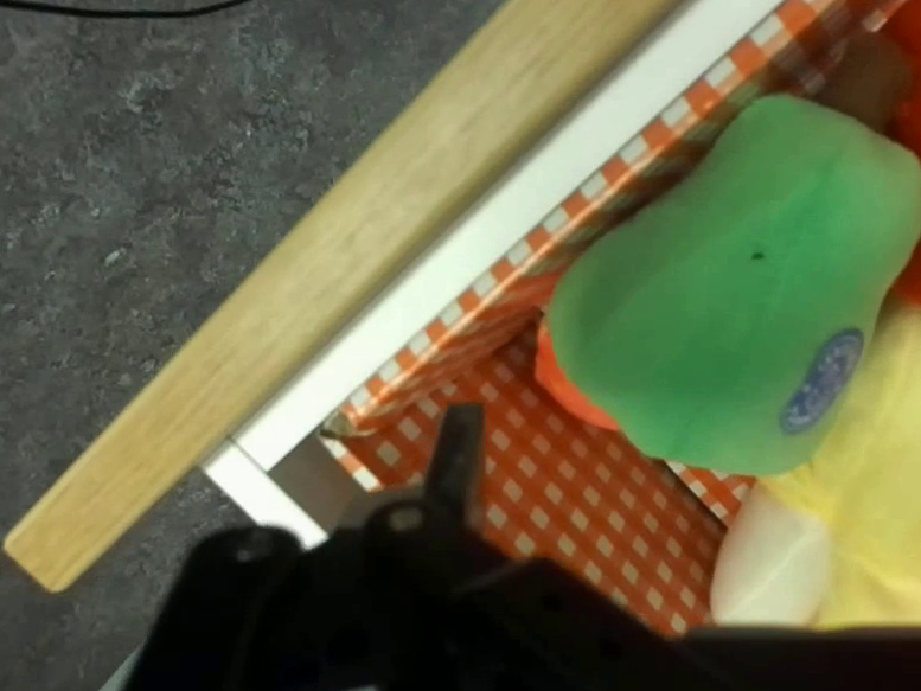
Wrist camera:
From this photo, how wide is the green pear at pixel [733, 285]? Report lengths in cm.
Around 5.5 centimetres across.

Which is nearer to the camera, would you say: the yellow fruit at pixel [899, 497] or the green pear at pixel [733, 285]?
The closer one is the green pear.

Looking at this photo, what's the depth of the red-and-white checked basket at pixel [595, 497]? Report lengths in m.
It's about 0.259 metres away.

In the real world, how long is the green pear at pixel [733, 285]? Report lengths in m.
That's around 0.078 metres.

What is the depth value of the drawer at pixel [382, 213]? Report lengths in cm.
It's 15.4 centimetres away.

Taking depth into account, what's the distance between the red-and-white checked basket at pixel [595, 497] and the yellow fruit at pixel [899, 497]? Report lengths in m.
Best guess: 0.084 metres.

